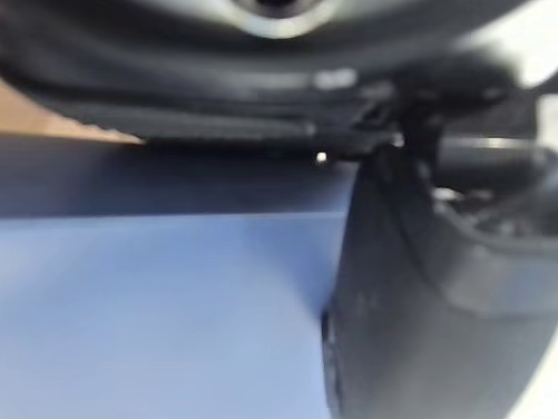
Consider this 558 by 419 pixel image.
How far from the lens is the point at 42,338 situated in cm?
6.6

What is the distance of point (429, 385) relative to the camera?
6.3cm

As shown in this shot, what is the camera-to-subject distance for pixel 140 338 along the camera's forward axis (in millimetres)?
77

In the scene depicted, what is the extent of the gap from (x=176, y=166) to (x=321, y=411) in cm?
8.0

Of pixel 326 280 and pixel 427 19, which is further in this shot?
pixel 326 280

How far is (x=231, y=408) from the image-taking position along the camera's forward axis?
0.096 m

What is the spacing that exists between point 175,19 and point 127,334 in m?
0.066

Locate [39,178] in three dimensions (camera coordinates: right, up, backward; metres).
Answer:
(-0.052, 0.006, -0.070)

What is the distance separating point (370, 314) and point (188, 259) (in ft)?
0.128

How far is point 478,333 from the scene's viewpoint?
63 mm

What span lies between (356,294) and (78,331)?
0.060m

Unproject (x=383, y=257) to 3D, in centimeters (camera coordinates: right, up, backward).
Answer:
(2.0, -1.0, -6.5)

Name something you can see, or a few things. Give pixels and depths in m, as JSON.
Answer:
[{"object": "blue cover", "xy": [101, 339], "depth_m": 0.073}]

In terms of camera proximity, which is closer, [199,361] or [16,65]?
[16,65]

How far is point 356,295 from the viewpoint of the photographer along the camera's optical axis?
0.227 ft

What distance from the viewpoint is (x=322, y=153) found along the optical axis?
0.081 metres

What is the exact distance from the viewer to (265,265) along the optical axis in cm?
7.7
